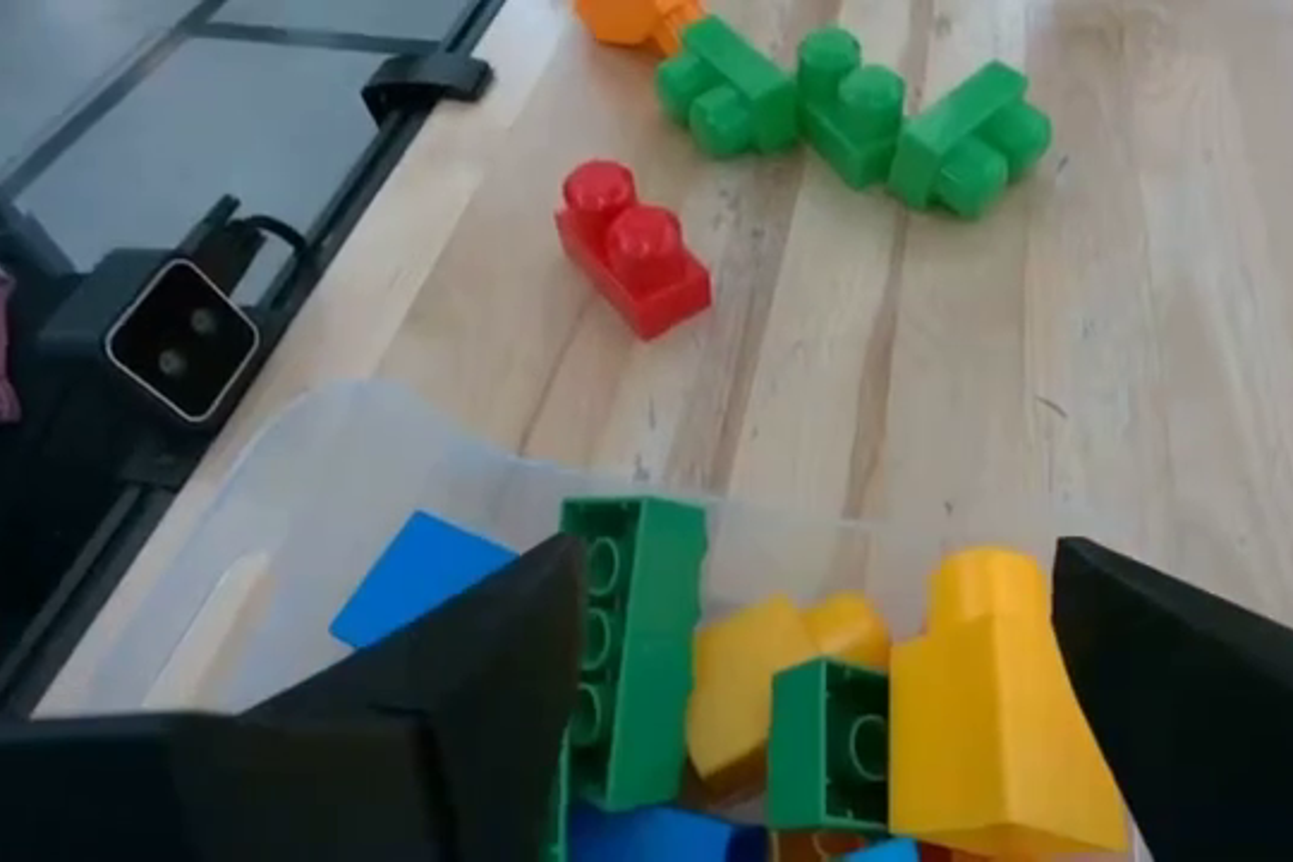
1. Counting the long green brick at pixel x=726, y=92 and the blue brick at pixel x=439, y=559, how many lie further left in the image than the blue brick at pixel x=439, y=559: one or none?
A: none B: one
A
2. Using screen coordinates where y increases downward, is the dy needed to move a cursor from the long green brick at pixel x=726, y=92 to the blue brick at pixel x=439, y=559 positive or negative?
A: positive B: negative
A
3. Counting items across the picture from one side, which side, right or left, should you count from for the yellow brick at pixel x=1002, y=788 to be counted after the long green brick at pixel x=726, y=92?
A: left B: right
A
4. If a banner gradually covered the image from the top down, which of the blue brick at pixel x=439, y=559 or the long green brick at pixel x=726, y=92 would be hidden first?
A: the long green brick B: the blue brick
A
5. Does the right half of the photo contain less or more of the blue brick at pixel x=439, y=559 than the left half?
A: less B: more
A
